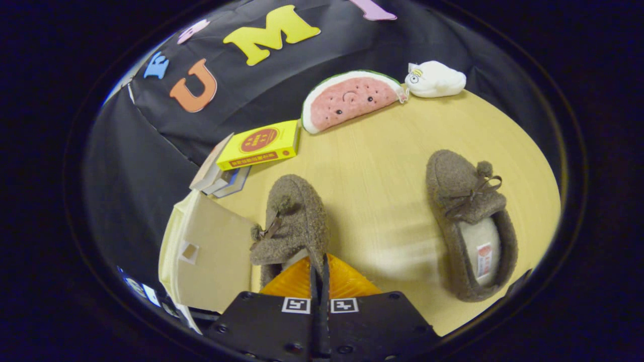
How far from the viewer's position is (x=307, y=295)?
2.98 inches

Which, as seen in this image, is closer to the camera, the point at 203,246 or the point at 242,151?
the point at 203,246

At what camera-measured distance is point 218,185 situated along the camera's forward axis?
46.9cm

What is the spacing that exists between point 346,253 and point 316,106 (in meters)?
0.384

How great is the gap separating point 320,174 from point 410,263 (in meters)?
0.251

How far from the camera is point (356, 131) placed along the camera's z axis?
36.9cm

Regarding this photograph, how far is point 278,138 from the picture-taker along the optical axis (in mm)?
435

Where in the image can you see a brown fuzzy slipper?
(294,221)

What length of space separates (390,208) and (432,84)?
379mm

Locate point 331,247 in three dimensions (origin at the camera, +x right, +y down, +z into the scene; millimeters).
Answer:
(7, 110, 225)

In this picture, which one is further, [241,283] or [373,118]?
[373,118]

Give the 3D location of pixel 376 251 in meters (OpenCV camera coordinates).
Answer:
(0.067, 0.104, 0.192)

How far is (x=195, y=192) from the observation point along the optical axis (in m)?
0.226

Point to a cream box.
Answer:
(212, 251)

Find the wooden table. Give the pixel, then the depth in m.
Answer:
(382, 165), 0.275 m

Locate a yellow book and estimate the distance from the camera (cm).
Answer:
[260,145], 43.0 cm

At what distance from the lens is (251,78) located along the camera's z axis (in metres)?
0.503

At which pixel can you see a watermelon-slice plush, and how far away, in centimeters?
(349, 99), 35.1 centimeters

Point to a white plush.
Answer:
(435, 79)

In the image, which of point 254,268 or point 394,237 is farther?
point 254,268

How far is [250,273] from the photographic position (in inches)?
10.02

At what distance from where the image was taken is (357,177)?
0.286 meters

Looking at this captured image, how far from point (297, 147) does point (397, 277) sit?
1.381 ft
